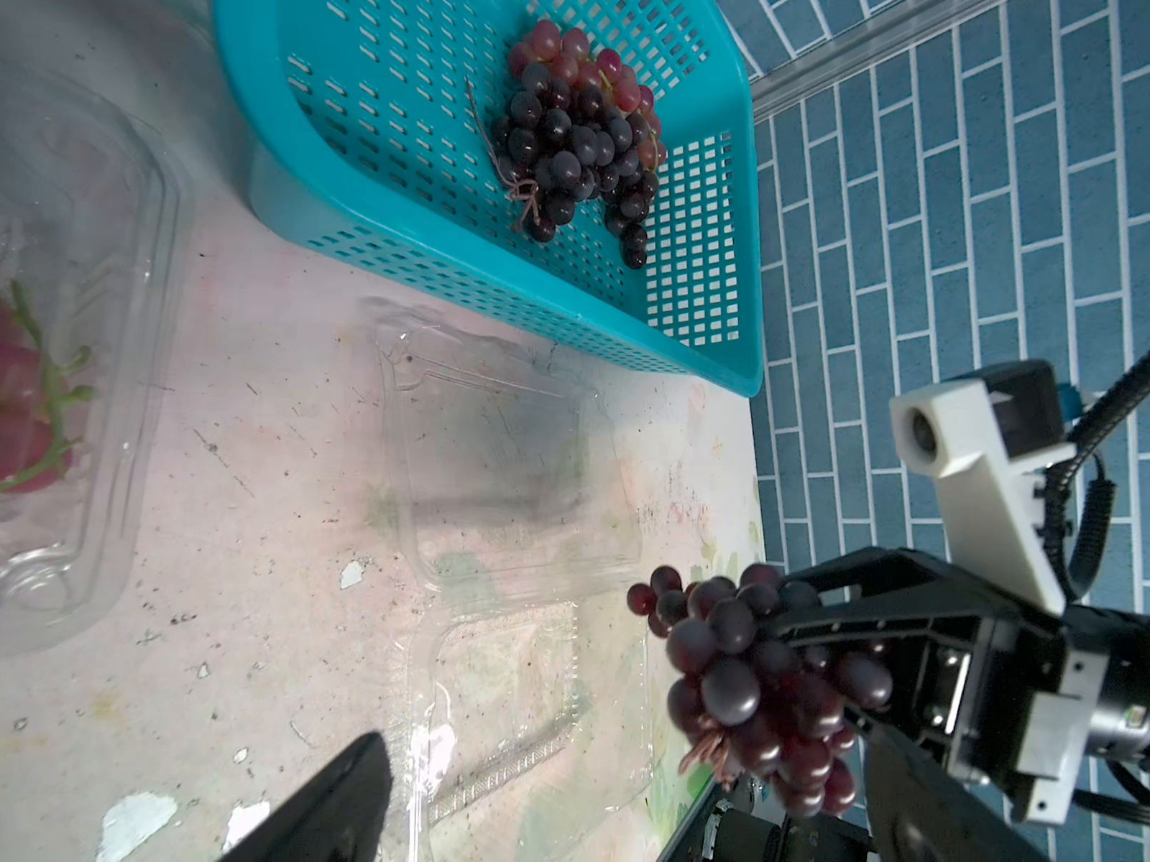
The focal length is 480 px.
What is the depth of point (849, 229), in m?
0.625
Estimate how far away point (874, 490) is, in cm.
64.7
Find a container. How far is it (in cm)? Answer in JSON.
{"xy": [64, 249], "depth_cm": 16.0}
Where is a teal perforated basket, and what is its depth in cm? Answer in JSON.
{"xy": [351, 76], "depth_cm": 23.9}
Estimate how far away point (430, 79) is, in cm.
27.5
